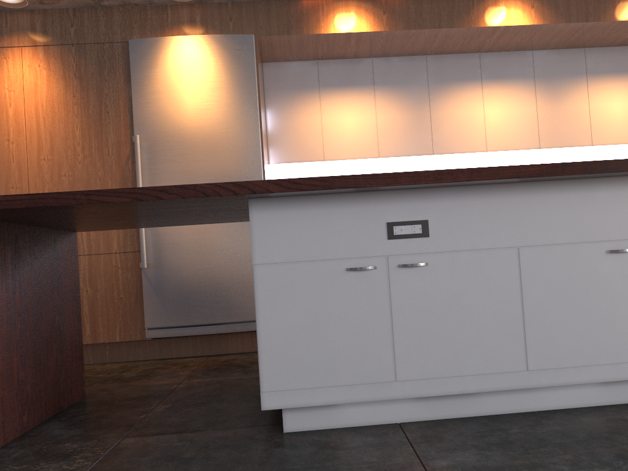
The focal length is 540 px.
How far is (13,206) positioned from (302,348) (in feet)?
3.76

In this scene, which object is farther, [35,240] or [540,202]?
[35,240]

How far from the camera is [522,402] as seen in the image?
217cm

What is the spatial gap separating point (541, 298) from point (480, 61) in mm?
3362

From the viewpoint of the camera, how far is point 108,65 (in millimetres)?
4142

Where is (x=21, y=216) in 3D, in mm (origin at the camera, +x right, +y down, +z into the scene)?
(-1252, -121, 2151)

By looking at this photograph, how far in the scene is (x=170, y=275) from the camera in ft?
13.3

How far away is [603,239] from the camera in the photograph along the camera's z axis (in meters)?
2.14

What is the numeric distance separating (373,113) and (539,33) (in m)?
1.52

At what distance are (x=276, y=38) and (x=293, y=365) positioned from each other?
10.1ft

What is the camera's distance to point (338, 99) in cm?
479

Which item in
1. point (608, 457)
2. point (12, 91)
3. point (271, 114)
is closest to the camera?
point (608, 457)

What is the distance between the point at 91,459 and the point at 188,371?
1.58 meters

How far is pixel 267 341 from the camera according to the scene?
206 cm

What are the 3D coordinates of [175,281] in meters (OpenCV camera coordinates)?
(-1.21, 0.26, 4.06)

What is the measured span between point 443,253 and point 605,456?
863 millimetres

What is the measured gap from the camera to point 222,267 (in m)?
4.08

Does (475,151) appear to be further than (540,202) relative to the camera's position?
Yes

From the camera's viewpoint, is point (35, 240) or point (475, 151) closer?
point (35, 240)

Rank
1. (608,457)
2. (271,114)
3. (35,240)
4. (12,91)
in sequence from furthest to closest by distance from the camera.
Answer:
(271,114) > (12,91) > (35,240) > (608,457)

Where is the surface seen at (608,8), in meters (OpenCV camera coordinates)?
(2.19, -1.93, 4.38)

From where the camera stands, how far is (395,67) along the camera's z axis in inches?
190

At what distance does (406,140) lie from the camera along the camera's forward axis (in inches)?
190
